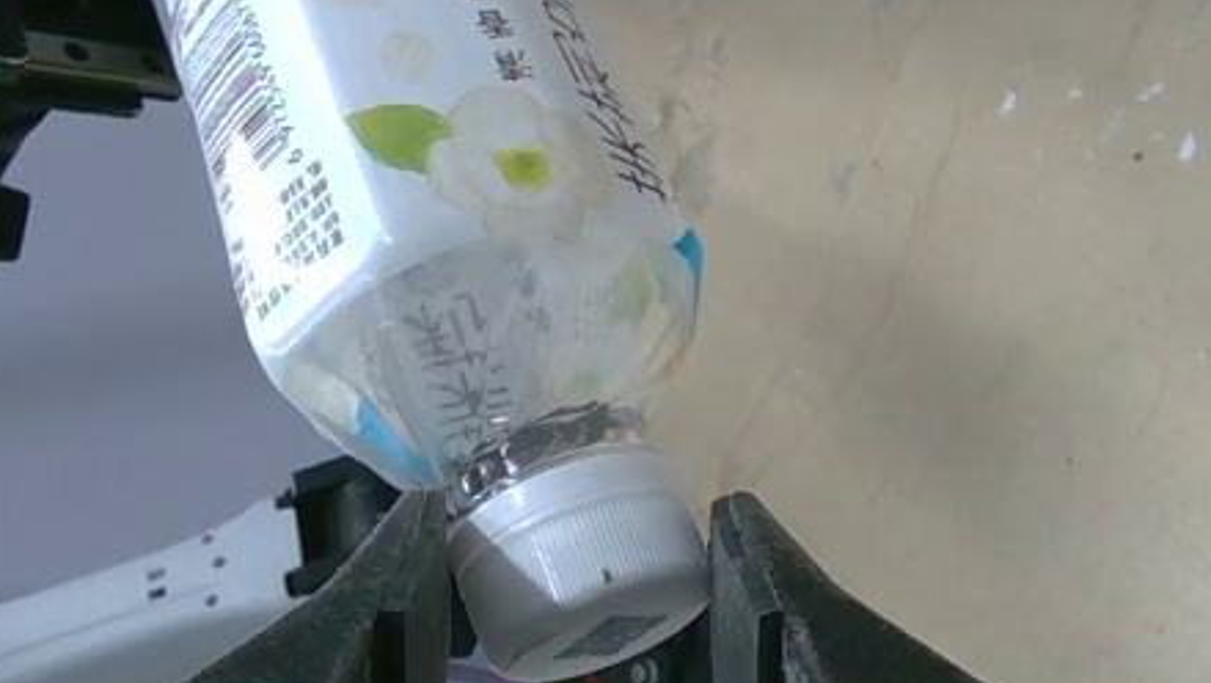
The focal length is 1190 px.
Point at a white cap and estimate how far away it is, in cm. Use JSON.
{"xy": [579, 549], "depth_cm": 12.9}
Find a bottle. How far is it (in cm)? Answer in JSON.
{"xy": [466, 257], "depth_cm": 13.8}
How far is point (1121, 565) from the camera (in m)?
0.324
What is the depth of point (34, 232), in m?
0.721
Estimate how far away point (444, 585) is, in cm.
12.6
